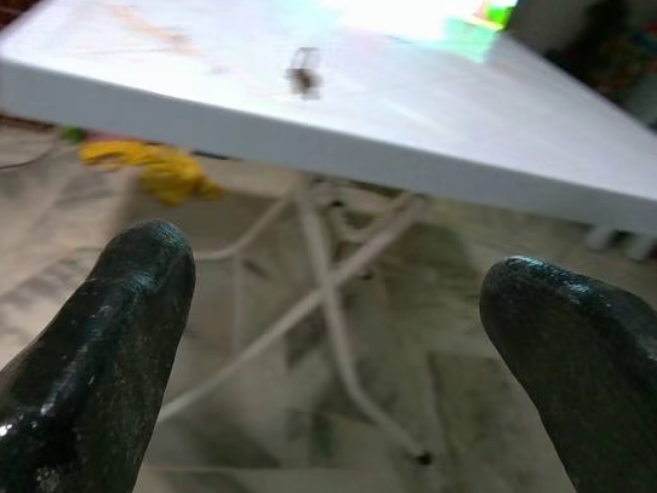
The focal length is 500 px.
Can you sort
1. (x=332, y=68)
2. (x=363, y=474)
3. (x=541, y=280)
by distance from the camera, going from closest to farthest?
(x=541, y=280), (x=332, y=68), (x=363, y=474)

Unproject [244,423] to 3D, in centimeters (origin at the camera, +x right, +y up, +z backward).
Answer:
(-16.2, -34.1, -95.0)

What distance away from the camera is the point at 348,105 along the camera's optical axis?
437 mm

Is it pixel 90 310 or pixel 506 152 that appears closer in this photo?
pixel 90 310

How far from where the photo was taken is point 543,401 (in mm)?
87

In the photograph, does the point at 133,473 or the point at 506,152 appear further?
the point at 506,152

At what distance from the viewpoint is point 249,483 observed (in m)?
0.878

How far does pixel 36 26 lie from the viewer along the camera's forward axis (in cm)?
37.7

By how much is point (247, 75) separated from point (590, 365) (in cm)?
40.2

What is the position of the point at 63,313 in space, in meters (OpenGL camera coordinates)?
(-0.036, -0.009, -0.066)

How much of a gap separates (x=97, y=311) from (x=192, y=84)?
34.9cm

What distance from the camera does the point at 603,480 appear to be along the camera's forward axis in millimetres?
72

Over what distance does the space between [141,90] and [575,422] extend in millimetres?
352

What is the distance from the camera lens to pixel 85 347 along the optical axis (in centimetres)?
6.0

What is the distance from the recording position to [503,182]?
0.451m

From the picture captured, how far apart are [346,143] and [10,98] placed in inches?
9.86

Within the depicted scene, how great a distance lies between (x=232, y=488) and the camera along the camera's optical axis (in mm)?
865

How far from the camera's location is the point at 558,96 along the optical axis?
2.448 ft

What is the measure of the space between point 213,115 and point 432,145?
0.608 ft

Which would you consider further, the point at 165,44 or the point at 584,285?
the point at 165,44

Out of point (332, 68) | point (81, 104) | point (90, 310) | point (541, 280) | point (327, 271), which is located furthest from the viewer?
point (327, 271)

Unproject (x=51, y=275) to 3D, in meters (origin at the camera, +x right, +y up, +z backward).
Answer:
(-0.611, -0.064, -1.066)
